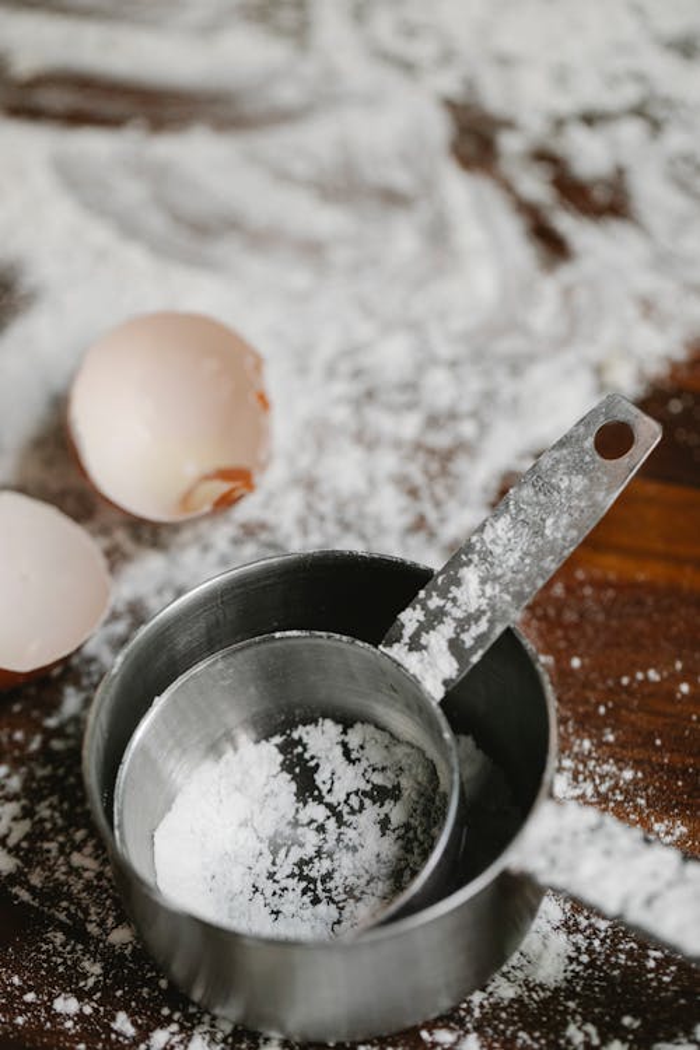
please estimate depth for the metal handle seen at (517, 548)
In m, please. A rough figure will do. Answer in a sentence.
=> In this image, the depth of the metal handle seen at (517, 548) is roughly 0.27 metres.
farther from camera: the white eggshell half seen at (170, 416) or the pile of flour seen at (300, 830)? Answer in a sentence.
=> Ranking the white eggshell half seen at (170, 416) and the pile of flour seen at (300, 830) by depth, the farther comes out as the white eggshell half.
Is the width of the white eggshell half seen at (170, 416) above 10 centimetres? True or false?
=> false
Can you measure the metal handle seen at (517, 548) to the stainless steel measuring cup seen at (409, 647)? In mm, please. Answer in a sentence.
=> The Euclidean distance from the metal handle seen at (517, 548) to the stainless steel measuring cup seen at (409, 647) measures 26 millimetres.
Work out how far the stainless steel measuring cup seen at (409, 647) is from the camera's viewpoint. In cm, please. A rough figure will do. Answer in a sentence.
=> Seen from the camera, the stainless steel measuring cup seen at (409, 647) lies at a depth of 27 centimetres.
